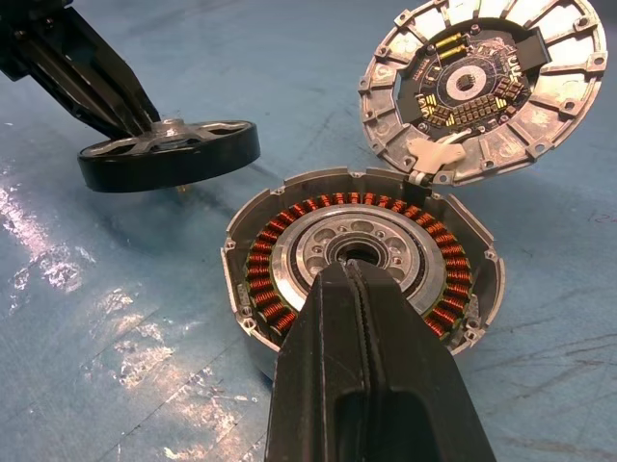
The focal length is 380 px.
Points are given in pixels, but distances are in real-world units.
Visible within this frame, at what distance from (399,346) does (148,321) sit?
12.2cm

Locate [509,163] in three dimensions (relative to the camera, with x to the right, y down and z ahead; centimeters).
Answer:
(7.6, -2.6, 14.2)

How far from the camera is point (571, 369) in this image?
0.132m

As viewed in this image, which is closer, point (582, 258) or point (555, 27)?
point (555, 27)

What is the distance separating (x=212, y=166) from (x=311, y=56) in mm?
245

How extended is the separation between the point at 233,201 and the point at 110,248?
0.216 ft

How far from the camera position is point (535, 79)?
0.490 feet

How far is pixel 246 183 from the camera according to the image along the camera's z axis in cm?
21.8

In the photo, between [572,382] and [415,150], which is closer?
[572,382]

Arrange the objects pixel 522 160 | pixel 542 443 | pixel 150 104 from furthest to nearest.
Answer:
pixel 150 104 > pixel 522 160 > pixel 542 443

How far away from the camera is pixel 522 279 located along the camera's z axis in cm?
16.0

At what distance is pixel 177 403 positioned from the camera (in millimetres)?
132

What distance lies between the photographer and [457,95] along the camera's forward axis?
164 millimetres

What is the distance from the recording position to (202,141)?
0.151 metres

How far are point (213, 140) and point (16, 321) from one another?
11.3 centimetres

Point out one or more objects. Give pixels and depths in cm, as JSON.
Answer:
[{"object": "lid", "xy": [482, 87], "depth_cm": 15.9}]

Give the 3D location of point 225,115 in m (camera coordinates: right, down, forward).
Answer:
(-0.058, -0.085, 0.277)

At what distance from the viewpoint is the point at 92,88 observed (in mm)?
179
